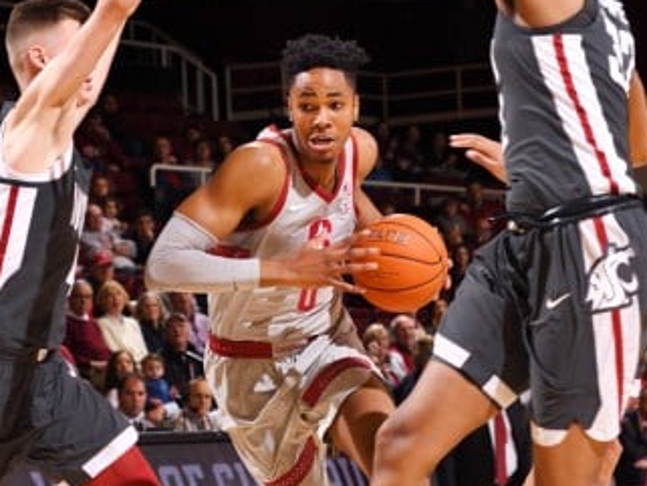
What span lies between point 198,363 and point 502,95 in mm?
8748

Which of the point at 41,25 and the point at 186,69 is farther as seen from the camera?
the point at 186,69

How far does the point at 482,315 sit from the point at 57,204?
1247 mm

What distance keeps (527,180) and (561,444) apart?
72cm

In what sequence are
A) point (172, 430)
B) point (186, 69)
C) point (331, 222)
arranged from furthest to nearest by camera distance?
point (186, 69)
point (172, 430)
point (331, 222)

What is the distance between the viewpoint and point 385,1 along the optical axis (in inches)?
1058

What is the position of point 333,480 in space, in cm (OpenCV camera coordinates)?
(7, 159, 1251)

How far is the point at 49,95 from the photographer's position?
16.8ft

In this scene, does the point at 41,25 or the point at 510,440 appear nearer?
the point at 41,25

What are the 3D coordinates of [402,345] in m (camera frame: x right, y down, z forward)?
(0.61, 0.79, 14.47)

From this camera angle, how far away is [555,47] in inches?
198

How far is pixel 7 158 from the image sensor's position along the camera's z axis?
528cm

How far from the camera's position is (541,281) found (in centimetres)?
502

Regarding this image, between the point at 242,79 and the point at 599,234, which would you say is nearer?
the point at 599,234

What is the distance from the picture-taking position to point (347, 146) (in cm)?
635

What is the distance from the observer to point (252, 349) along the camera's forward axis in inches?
250

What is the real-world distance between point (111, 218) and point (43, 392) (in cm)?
1006

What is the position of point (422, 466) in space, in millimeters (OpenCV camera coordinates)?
(263, 597, 4997)

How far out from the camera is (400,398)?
1305 centimetres

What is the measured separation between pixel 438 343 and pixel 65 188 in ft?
3.81

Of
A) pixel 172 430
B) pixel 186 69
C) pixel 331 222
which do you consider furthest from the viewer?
pixel 186 69

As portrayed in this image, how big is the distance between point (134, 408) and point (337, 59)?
6227 millimetres

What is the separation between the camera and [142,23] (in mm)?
24777
